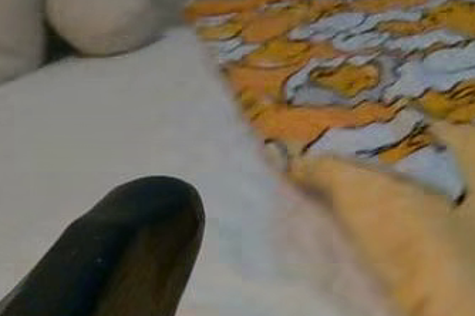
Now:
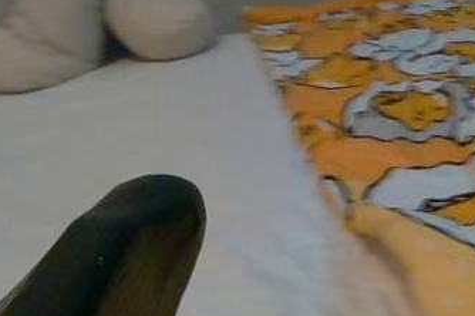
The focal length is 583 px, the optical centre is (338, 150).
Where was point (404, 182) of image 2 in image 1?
[337, 139]
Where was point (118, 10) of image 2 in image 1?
[60, 9]
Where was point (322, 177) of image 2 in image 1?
[264, 141]
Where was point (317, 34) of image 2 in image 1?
[258, 22]
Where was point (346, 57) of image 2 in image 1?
[285, 40]
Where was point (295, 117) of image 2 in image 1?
[238, 94]
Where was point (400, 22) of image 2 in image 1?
[335, 7]
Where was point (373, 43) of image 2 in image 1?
[310, 27]
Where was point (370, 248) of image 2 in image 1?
[307, 194]
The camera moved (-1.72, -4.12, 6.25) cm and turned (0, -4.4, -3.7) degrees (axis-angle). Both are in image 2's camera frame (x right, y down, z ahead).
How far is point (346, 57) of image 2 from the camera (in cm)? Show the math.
Match in image 1: (285, 40)
Lens distortion: small
With the camera's turn undone = (285, 40) rotated by (0, 4.4, 3.7) degrees = (337, 39)
Parallax in y = 39 − 57 = -18 px
Pixels from centre = 39 − 150 = -111 px
Depth = (focal length × move down − pixels from centre × move ahead) ÷ parallax = (583 × (-4.12) − (-111) × 6.25) ÷ (-18) = (-2401.96 − (-693.75)) ÷ (-18) = -1708.21 ÷ (-18) = 94.9 cm
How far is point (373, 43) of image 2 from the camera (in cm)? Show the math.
Match in image 1: (310, 27)
Lens distortion: small
With the camera's turn undone = (310, 27) rotated by (0, 4.4, 3.7) degrees = (363, 27)
Parallax in y = 27 − 43 = -16 px
Pixels from centre = 27 − 150 = -123 px
Depth = (focal length × move down − pixels from centre × move ahead) ÷ parallax = (583 × (-4.12) − (-123) × 6.25) ÷ (-16) = (-2401.96 − (-768.75)) ÷ (-16) = -1633.21 ÷ (-16) = 102.1 cm
